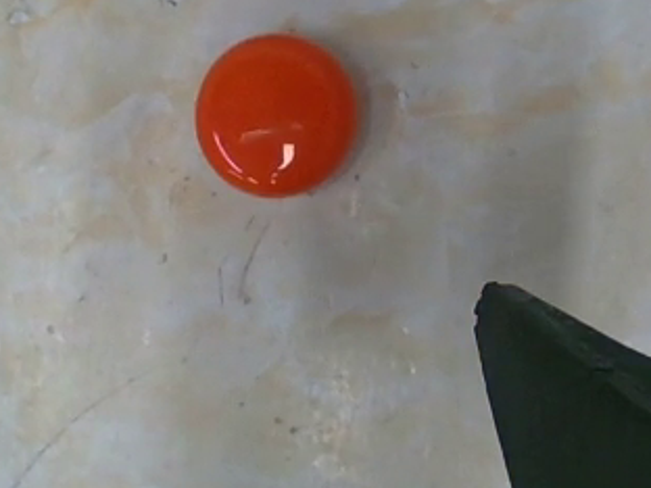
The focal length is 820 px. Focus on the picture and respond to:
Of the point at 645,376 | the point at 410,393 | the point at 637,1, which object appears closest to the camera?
the point at 645,376

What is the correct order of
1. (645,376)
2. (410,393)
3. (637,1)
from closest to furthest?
(645,376) → (637,1) → (410,393)

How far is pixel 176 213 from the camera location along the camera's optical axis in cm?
26.6

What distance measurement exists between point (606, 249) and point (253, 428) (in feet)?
0.40

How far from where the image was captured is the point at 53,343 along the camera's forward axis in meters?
0.28

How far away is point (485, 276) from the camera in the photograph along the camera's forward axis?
0.24 meters

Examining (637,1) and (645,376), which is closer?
(645,376)

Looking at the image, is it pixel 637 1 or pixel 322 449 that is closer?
pixel 637 1

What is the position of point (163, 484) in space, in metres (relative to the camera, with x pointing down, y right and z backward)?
(0.080, -0.054, -0.274)

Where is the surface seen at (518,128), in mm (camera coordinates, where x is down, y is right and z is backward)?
(-34, 55, -240)

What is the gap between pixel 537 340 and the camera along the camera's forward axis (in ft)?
0.41

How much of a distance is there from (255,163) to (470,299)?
0.07 metres

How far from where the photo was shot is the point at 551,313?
0.13 metres

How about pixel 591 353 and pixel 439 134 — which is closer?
pixel 591 353

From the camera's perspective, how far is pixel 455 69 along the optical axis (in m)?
0.24

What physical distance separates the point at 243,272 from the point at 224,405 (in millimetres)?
44

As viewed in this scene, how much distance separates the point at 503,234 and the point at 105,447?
0.15 meters

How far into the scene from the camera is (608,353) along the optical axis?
0.11 m

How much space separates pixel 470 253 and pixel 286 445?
0.274 ft

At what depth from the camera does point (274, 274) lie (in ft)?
0.85

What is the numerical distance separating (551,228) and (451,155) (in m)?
0.04

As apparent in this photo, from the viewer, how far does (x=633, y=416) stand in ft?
0.31

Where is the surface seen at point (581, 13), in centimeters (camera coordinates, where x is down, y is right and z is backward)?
(-6.6, 7.2, -23.4)
